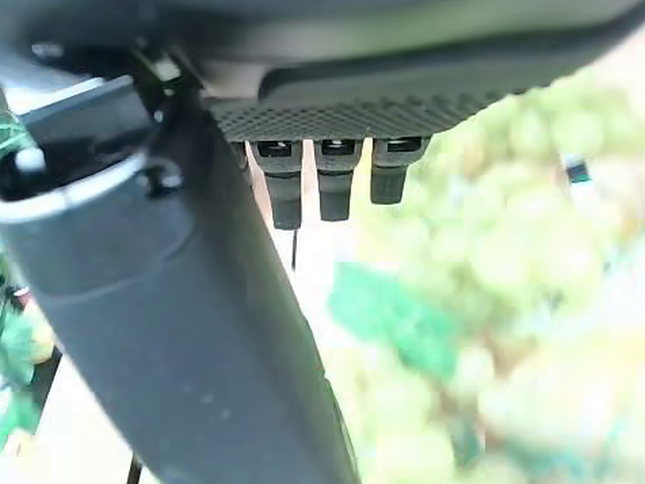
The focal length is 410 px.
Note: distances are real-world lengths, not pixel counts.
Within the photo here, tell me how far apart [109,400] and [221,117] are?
49 mm

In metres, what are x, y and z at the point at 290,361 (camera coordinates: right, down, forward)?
(-0.006, 0.020, 0.067)

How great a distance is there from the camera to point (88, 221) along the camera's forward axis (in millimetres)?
44

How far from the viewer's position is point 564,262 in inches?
7.55

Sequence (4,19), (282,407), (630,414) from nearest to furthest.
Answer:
(4,19) → (282,407) → (630,414)

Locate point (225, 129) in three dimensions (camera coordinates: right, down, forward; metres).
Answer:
(-0.018, -0.021, 0.074)

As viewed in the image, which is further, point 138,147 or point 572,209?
point 572,209

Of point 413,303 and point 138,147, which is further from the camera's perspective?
point 413,303

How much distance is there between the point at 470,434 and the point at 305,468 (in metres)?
0.14

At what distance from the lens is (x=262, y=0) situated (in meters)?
0.05

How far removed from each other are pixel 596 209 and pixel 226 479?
7.99 inches

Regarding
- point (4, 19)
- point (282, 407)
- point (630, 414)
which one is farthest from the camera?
point (630, 414)

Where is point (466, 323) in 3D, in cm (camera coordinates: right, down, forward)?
(6.8, 3.9, 20.0)

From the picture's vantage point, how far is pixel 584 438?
0.18 meters

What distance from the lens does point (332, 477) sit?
83 mm

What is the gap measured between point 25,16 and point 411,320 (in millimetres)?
183

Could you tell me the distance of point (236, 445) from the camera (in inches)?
2.62

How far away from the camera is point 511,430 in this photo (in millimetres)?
183

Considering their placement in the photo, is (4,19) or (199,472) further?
(199,472)

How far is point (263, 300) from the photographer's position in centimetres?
6.1

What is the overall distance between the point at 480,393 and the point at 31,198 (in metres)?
0.19

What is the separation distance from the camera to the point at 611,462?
169mm

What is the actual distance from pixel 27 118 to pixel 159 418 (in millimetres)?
45
